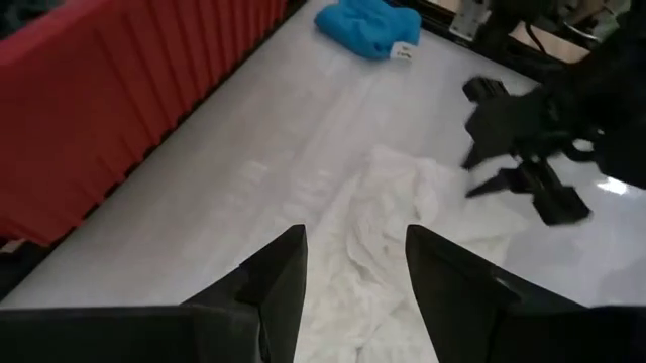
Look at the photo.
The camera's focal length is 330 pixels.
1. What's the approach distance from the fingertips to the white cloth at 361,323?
7.8 inches in the pointing direction.
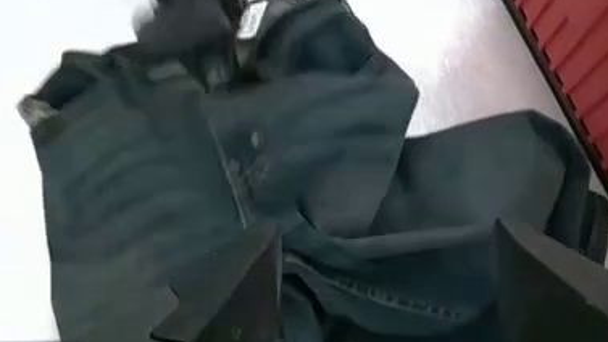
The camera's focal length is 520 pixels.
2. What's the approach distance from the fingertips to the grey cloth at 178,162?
12.7 inches in the pointing direction.
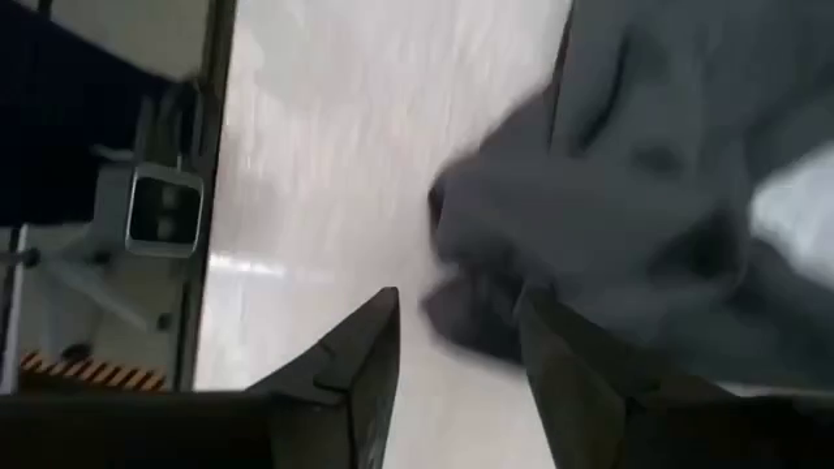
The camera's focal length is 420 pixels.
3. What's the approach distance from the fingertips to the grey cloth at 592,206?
2.9 inches in the pointing direction.
